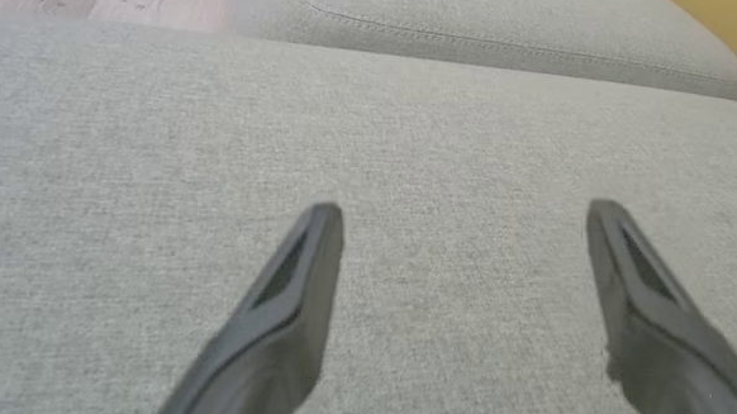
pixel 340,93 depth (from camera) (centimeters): 30.2
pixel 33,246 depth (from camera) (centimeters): 18.7
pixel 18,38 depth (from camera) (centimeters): 30.1
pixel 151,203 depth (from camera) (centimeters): 20.9
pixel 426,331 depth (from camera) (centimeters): 18.3
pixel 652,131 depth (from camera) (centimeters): 33.0
